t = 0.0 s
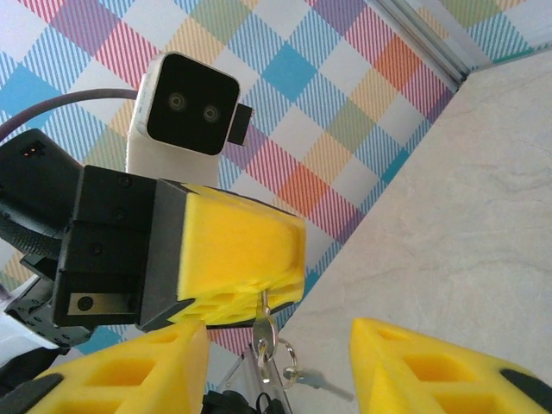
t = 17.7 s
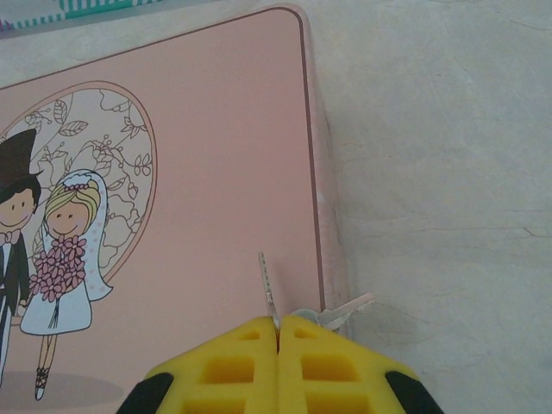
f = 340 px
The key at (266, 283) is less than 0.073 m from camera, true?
No.
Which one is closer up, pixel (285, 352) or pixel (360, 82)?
Pixel (285, 352).
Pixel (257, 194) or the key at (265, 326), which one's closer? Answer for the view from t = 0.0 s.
The key at (265, 326).
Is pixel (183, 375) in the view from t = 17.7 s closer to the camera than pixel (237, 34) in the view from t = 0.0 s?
Yes.
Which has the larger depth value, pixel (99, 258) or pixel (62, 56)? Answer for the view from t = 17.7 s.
Pixel (62, 56).
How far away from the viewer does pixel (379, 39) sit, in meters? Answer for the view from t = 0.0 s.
Approx. 0.727 m.
